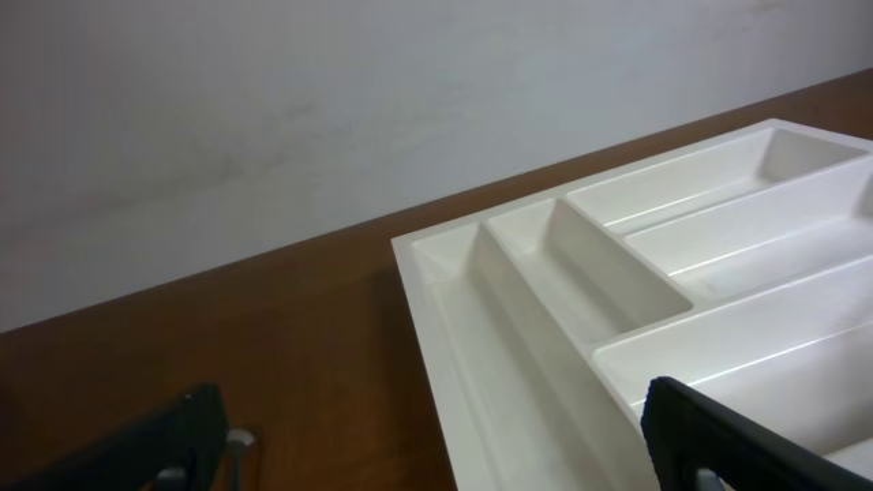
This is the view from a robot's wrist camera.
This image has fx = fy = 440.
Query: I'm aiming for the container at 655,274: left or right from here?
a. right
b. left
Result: a.
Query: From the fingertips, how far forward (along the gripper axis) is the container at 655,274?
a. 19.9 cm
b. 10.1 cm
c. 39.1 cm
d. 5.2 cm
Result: a.
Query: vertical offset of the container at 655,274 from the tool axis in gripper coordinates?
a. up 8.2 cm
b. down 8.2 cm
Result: b.
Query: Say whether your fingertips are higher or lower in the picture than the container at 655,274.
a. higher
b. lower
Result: b.
